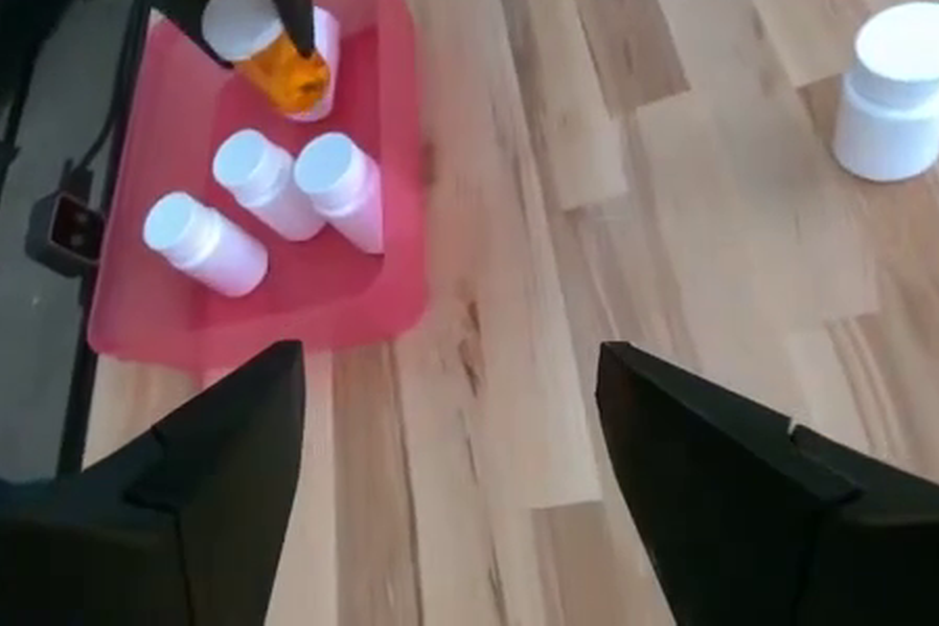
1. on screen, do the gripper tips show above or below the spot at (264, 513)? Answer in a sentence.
In the camera image, the gripper tips are above the spot at (264, 513).
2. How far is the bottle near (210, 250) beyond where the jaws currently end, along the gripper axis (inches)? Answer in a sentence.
The fingertips would draw even with the bottle near (210, 250) after a forward move of 10.4 in.
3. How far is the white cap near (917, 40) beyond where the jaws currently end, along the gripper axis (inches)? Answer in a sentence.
The fingertips would draw even with the white cap near (917, 40) after a forward move of 6.3 in.
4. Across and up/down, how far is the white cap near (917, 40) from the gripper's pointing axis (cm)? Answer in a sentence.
The sideways and vertical offset from the gripper's axis to the white cap near (917, 40) is 17.9 cm right and 4.1 cm up.
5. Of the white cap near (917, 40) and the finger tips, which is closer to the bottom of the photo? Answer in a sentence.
The finger tips are closer to the bottom edge than the white cap near (917, 40).
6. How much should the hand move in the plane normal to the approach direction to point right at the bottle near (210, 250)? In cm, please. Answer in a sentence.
The alignment correction needed for the bottle near (210, 250) in the tool frame is 11.7 cm left and 8.0 cm down.
